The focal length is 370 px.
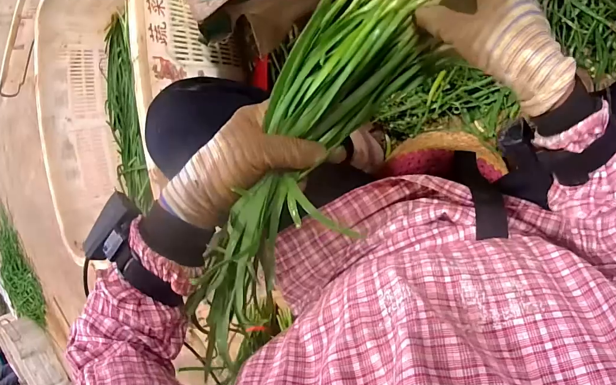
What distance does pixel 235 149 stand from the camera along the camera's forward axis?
293 millimetres

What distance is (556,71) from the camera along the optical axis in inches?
7.71

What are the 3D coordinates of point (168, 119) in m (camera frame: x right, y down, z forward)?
(-0.163, -0.079, 0.395)

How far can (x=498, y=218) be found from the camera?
31.2 centimetres

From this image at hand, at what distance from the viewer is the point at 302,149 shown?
303 millimetres

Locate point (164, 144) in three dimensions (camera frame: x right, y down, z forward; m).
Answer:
(-0.171, -0.052, 0.403)

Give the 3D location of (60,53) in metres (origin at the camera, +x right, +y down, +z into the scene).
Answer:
(-0.671, -0.329, 0.742)

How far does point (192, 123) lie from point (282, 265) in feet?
0.63

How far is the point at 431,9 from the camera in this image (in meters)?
0.24

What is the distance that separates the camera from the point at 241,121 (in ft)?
1.02

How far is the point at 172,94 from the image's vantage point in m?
0.39

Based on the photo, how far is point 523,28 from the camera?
0.20 m

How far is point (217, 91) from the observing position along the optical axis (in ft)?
1.30
